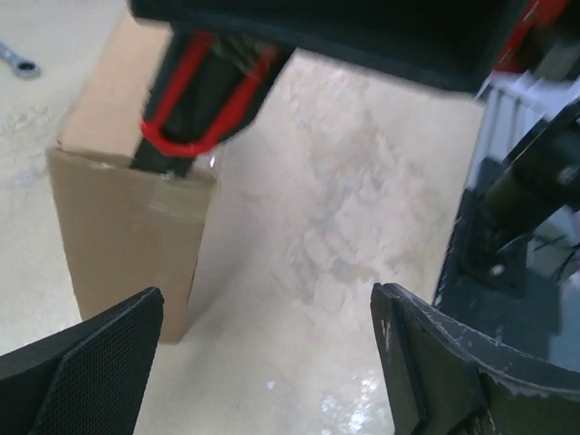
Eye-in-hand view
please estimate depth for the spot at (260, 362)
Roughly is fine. 12 inches.
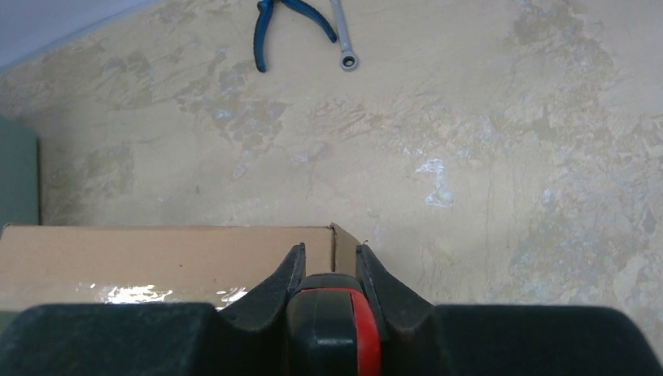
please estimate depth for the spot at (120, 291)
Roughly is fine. 9 inches.
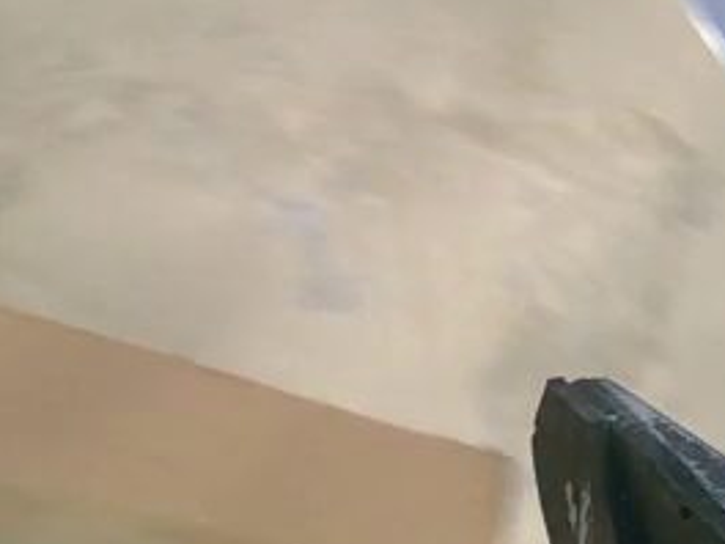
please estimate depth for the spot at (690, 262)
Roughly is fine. 27 inches.
